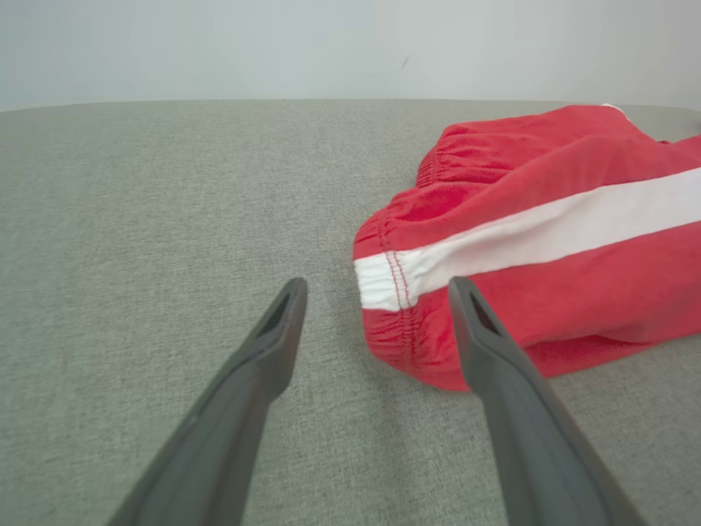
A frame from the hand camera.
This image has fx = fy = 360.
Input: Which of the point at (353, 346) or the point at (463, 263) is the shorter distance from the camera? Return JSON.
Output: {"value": "point at (463, 263)"}
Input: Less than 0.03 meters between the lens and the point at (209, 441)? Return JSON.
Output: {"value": false}
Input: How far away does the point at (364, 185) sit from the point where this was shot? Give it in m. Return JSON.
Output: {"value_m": 0.237}
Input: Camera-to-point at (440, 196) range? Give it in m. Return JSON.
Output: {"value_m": 0.147}
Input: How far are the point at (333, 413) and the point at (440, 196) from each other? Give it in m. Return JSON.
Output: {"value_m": 0.098}
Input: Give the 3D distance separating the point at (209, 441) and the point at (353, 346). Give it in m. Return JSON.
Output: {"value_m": 0.101}
